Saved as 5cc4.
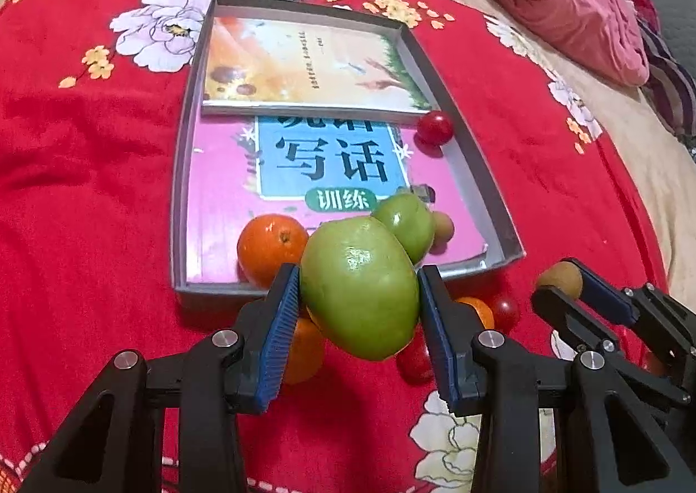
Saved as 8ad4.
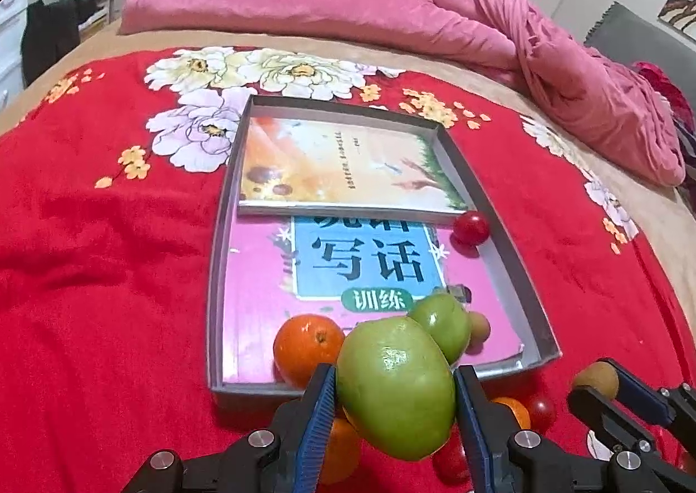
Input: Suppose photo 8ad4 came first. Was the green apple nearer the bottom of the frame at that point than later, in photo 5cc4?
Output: yes
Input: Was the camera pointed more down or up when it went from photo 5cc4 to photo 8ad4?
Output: up
